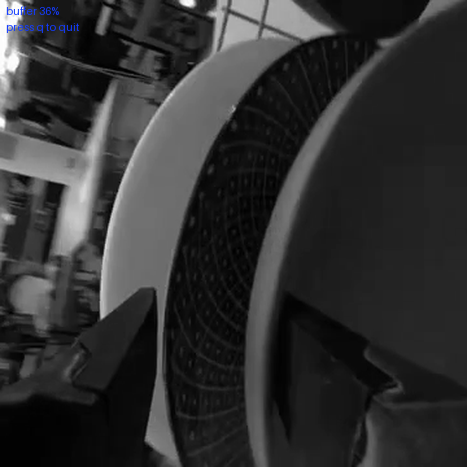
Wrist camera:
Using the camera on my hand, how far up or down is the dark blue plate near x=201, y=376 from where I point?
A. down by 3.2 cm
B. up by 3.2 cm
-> A
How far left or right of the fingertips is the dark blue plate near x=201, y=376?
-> left by 0.2 cm
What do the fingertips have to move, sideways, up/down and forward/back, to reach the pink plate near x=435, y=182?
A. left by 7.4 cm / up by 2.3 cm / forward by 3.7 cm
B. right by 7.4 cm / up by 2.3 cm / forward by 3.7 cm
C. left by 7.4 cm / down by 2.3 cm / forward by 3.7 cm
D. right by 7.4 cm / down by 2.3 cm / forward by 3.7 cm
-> B
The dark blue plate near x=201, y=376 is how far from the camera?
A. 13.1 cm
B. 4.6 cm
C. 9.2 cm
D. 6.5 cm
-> A
